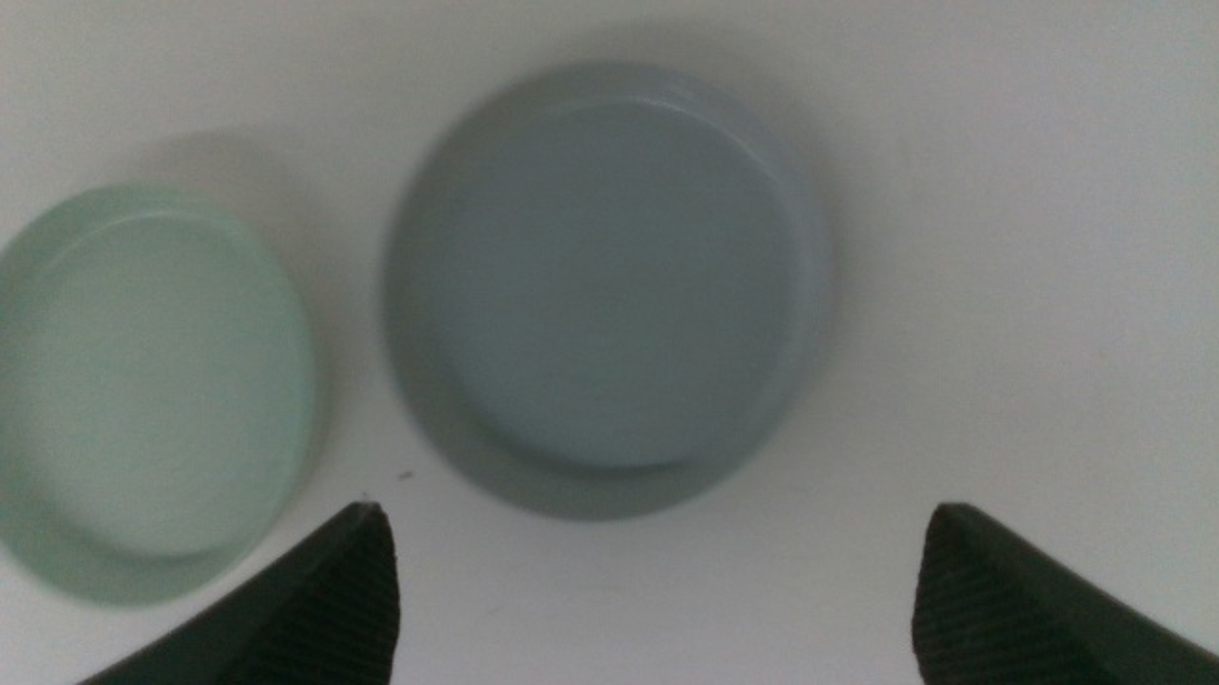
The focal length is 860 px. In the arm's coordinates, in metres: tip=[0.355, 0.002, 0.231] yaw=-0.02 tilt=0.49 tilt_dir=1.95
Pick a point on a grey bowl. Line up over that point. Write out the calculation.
Grey bowl: at (600, 288)
Where the gripper would land: (745, 485)
Gap right in the image ≈ -0.057 m
Gap up in the image ≈ 0.081 m
Image right, in the arm's axes = (cos(yaw), sin(yaw)) = (cos(-0.02), sin(-0.02)) = (1.000, -0.020)
Image up, in the arm's axes = (-sin(yaw), cos(yaw)) = (0.020, 1.000)
Move = gap right · image right + gap up · image up = -0.057 · (1.000, -0.020) + 0.081 · (0.020, 1.000) = (-0.055, 0.082) m
Goal = tip + move = (0.355, 0.002) + (-0.055, 0.082) = (0.300, 0.084) m
Distance to move = √((-0.055)² + 0.082²) = 0.099 m
Already lined up (within 0.02 m)? 0.099 ≥ 0.02, so no
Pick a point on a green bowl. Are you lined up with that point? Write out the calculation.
Green bowl: at (153, 381)
Where the gripper would land: (745, 485)
Gap right in the image ≈ -0.271 m
Gap up in the image ≈ 0.046 m
Image right, in the arm's axes = (cos(yaw), sin(yaw)) = (cos(-0.02), sin(-0.02)) = (1.000, -0.020)
Image up, in the arm's axes = (-sin(yaw), cos(yaw)) = (0.020, 1.000)
Move = gap right · image right + gap up · image up = -0.271 · (1.000, -0.020) + 0.046 · (0.020, 1.000) = (-0.270, 0.051) m
Goal = tip + move = (0.355, 0.002) + (-0.270, 0.051) = (0.085, 0.053) m
Distance to move = √((-0.270)² + 0.051²) = 0.275 m
Lined up (within 0.02 m)? 0.275 ≥ 0.02, so no
